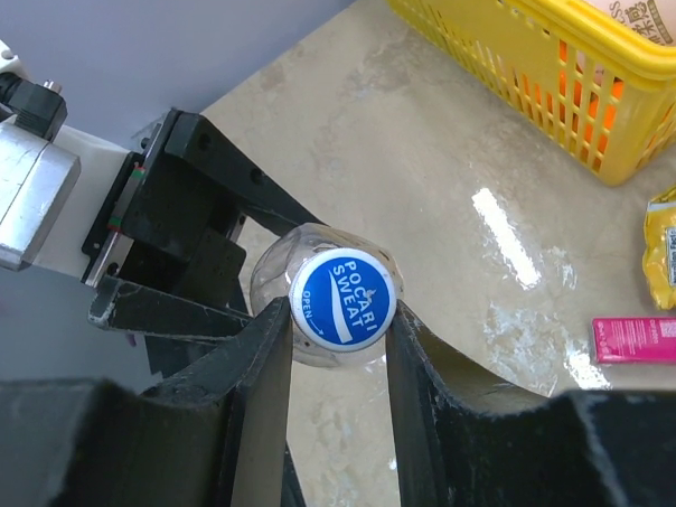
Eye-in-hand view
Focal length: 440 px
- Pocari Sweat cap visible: yes
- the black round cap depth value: not in the image
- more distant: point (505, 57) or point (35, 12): point (35, 12)
